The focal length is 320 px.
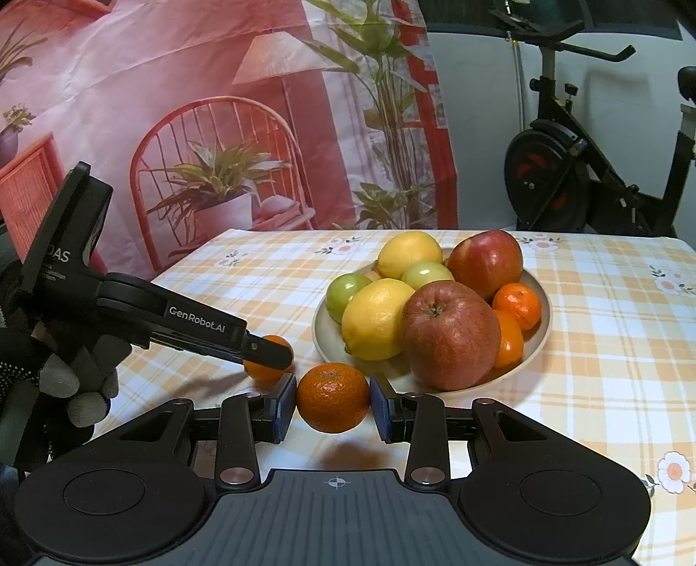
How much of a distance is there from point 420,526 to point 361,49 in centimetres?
93.4

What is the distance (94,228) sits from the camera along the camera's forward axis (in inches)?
5.03

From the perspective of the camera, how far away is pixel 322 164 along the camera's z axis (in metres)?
0.765

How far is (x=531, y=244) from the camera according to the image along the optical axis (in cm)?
34.0

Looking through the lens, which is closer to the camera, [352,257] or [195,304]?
[195,304]

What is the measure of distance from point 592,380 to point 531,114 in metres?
1.550

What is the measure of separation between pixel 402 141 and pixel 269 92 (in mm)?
396

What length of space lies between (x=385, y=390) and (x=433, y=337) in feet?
0.196

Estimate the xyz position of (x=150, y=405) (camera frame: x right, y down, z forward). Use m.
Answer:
(-0.172, 0.094, 0.261)

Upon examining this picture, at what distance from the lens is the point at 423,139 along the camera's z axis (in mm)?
840

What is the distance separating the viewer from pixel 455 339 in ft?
0.510

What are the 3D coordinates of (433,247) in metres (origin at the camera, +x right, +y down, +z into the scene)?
(0.091, -0.052, 0.283)

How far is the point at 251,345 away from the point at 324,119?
2.311 ft

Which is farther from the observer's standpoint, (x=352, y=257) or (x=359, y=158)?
(x=359, y=158)

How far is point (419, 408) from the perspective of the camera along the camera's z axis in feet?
0.295

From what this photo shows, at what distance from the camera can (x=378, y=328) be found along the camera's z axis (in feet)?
0.699

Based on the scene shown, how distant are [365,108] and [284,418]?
2.785 feet

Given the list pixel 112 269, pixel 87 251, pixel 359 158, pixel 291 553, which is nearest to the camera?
pixel 291 553

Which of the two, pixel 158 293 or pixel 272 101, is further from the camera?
pixel 272 101

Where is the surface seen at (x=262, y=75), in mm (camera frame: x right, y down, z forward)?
(-164, -523, 596)

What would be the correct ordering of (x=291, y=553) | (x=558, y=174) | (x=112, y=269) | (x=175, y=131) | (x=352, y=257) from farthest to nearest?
1. (x=558, y=174)
2. (x=112, y=269)
3. (x=175, y=131)
4. (x=352, y=257)
5. (x=291, y=553)

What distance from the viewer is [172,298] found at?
0.150 metres

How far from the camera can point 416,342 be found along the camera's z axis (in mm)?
171
